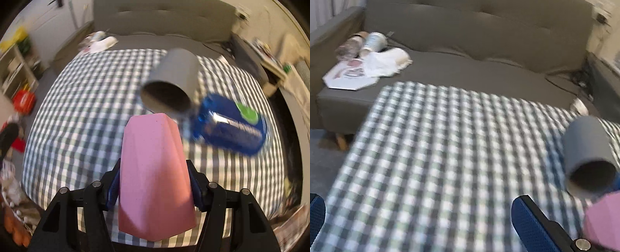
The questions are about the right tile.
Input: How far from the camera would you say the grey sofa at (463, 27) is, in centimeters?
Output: 100.5 centimeters.
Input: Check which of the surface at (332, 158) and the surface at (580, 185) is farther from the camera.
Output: The surface at (332, 158).
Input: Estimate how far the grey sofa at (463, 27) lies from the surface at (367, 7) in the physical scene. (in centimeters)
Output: 47.7 centimeters.
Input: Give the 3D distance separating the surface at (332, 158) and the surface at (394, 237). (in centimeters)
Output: 79.9 centimeters.
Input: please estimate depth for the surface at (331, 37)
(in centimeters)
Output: 73.0 centimeters.
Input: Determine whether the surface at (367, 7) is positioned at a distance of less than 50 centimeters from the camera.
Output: No.
